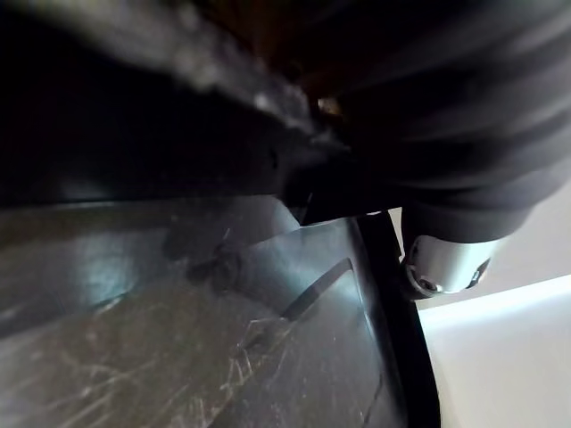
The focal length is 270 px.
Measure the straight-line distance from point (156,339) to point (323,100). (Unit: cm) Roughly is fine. around 6 cm
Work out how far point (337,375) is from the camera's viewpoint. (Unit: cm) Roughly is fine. around 11 cm
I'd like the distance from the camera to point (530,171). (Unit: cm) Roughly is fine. around 8 cm
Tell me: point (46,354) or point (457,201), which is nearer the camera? point (46,354)
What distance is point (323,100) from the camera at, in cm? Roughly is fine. around 6 cm
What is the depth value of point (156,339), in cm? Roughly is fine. around 5 cm
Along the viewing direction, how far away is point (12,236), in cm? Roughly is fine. around 4 cm
